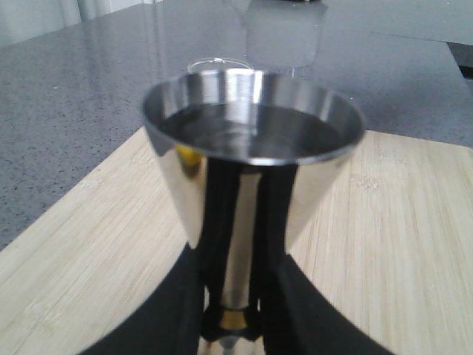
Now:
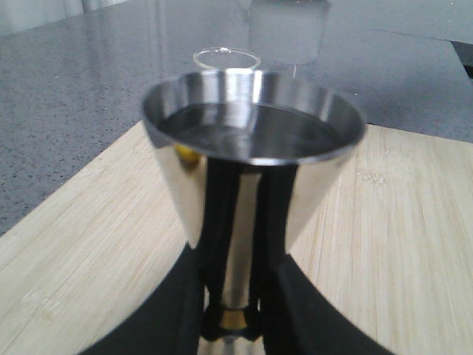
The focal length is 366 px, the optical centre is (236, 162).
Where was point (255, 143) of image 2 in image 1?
moved
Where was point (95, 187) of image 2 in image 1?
[94, 198]
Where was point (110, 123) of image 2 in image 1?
[109, 132]
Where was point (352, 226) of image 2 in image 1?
[346, 232]
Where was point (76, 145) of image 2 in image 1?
[76, 156]
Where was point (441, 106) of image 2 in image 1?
[436, 109]
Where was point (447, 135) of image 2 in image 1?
[442, 138]
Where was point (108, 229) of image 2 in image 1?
[107, 240]
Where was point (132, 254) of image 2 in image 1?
[131, 264]
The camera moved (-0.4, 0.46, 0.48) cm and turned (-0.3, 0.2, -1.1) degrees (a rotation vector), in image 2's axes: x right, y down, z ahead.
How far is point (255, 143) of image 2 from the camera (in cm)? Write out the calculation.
Match in image 1: it moved, so can't triangulate
Depth ≈ 9.9 cm
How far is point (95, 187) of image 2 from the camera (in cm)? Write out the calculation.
Match in image 1: (94, 198)
Lens distortion: small
Corrected for the turn = (94, 198) rotated by (0.3, -0.2, 1.1) degrees = (92, 193)
Parallax in y = 193 − 187 = 6 px, too small to triangulate
Depth ≈ 23.6 cm
